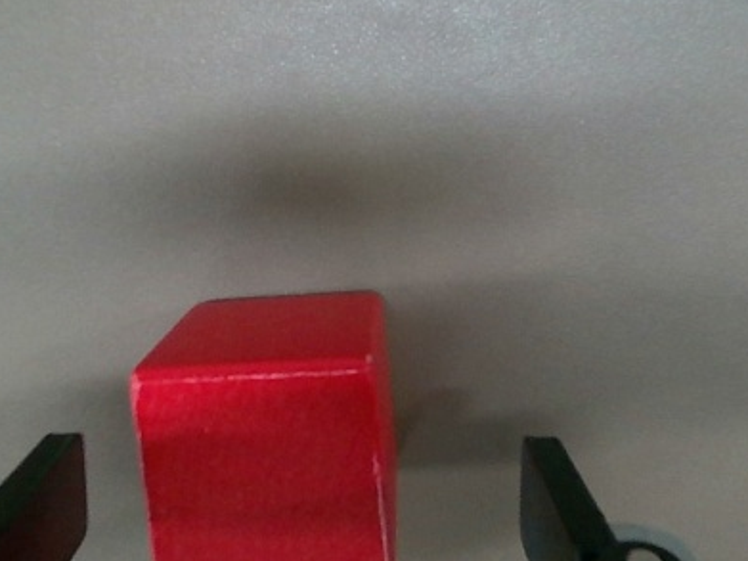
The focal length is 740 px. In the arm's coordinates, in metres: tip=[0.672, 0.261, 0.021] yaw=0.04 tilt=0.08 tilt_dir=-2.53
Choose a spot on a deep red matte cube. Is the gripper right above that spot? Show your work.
Deep red matte cube: pixel (264, 441)
Where the gripper would land: (305, 453)
Error right in the image ≈ -0.006 m
Error up in the image ≈ 0.010 m
Image right, in the arm's axes = (cos(yaw), sin(yaw)) = (cos(0.04), sin(0.04)) = (0.999, 0.040)
Image up, in the arm's axes = (-sin(yaw), cos(yaw)) = (-0.040, 0.999)
Move = error right * image right + error up * image up = -0.006 * (0.999, 0.040) + 0.010 * (-0.040, 0.999) = (-0.006, 0.010) m
Goal = tip + move = (0.672, 0.261) + (-0.006, 0.010) = (0.666, 0.271) m
Length of the move = sqrt((-0.006)^2 + 0.010^2) = 0.012 m
Lined up (within 0.02 m)? 0.012 < 0.02, so yes
